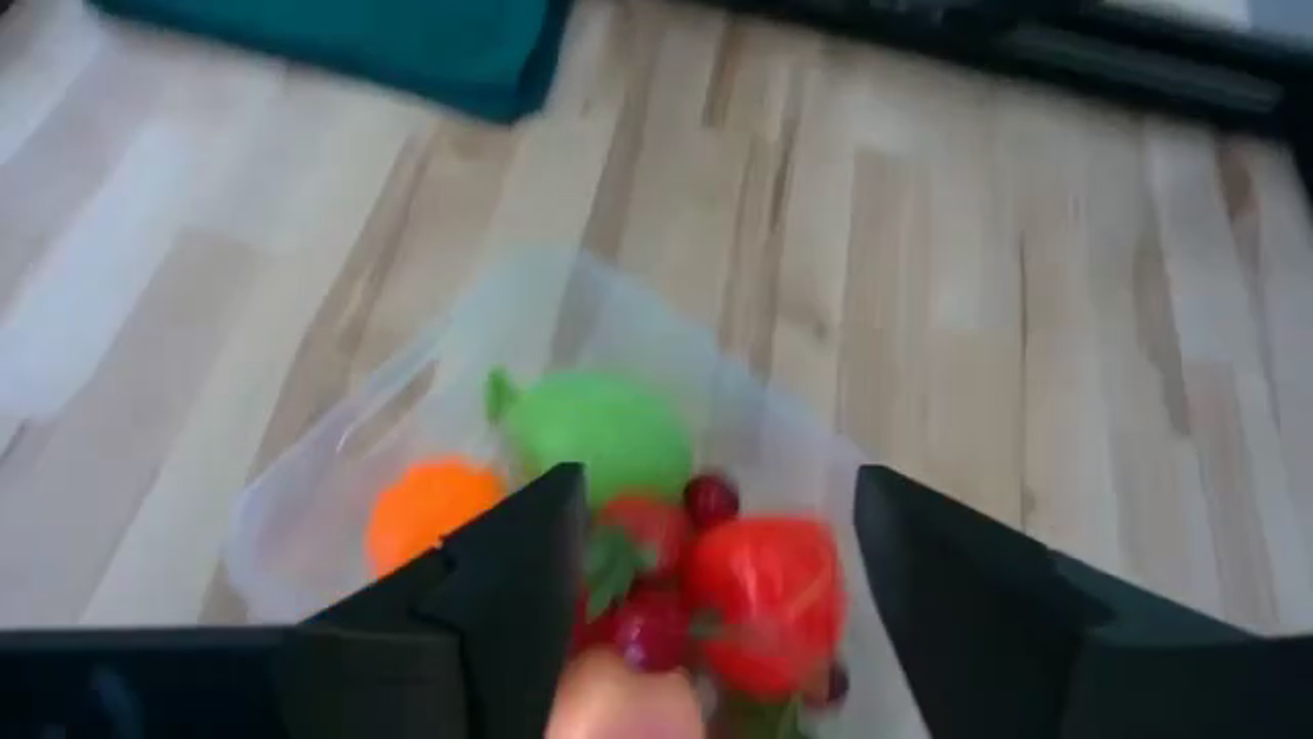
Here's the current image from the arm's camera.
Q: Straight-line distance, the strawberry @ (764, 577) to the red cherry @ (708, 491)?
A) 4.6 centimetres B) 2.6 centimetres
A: A) 4.6 centimetres
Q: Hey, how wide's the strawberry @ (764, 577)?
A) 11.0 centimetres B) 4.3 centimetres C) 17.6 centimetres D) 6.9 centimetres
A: B) 4.3 centimetres
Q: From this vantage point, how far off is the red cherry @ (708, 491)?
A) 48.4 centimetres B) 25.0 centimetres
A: B) 25.0 centimetres
